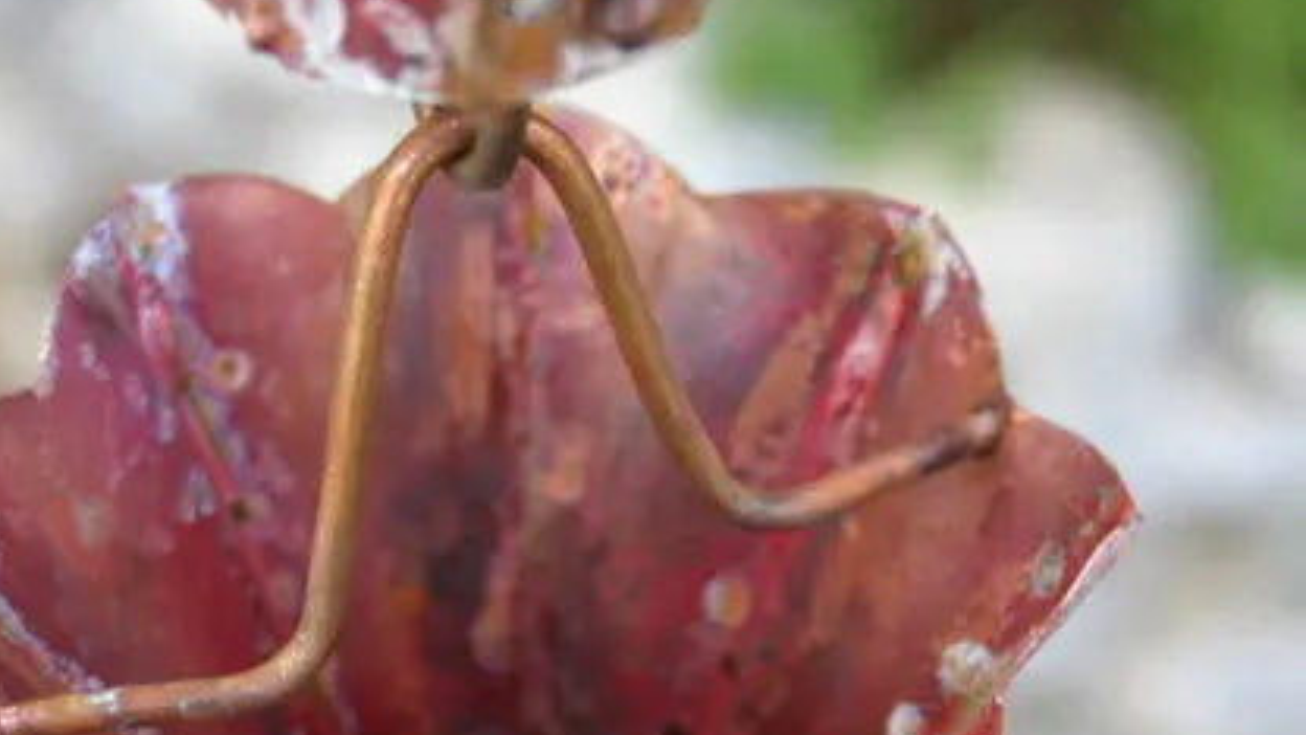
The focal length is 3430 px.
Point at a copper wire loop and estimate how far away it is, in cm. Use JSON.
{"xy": [362, 413], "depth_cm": 25.2}
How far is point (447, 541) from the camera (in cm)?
30.7
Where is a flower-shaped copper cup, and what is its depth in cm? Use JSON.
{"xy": [503, 620], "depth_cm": 31.2}
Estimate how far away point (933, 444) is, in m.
0.275
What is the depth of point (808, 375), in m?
0.290
